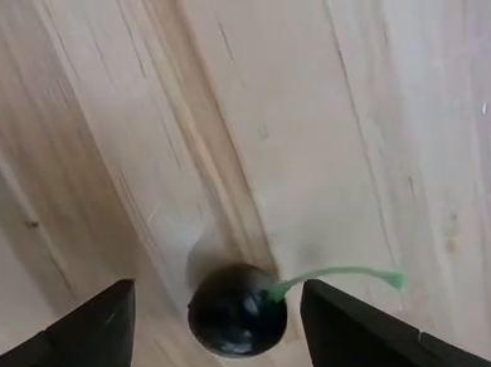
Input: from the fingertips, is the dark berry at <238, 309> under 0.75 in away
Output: Yes.
